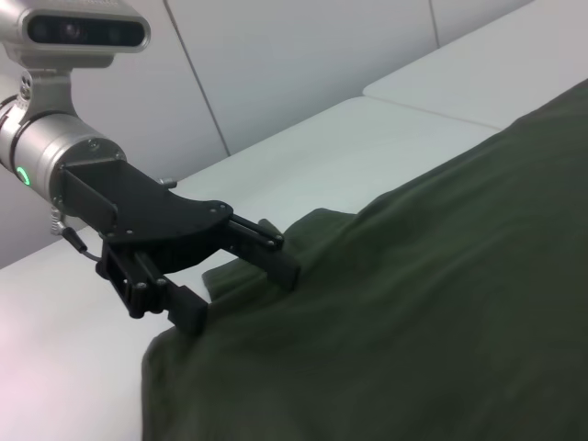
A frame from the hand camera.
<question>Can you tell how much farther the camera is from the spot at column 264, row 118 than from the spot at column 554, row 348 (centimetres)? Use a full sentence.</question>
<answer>The spot at column 264, row 118 is farther from the camera than the spot at column 554, row 348 by 51.1 cm.</answer>
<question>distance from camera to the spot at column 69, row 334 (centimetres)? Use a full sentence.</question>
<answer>Looking through the camera, the spot at column 69, row 334 is about 52.1 cm away.</answer>
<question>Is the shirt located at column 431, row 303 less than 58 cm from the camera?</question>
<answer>yes</answer>
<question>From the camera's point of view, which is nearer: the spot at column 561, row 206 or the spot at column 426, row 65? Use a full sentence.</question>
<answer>For the spot at column 561, row 206 versus the spot at column 426, row 65, closer to the camera is the spot at column 561, row 206.</answer>
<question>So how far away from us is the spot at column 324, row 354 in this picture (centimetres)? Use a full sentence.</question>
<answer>Along the camera's viewing axis, the spot at column 324, row 354 is 39.3 cm out.</answer>
